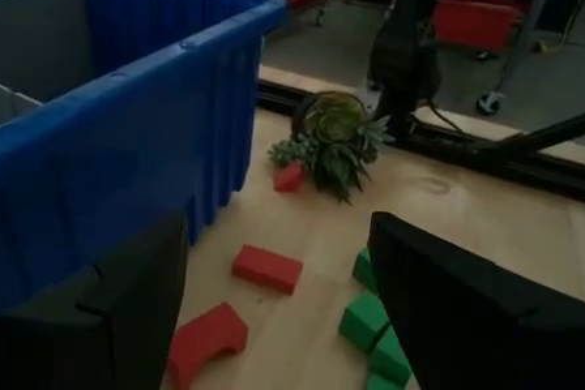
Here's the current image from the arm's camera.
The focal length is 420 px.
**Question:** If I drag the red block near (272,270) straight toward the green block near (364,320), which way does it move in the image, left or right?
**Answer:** Right.

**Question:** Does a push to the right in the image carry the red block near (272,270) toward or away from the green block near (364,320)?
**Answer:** Toward.

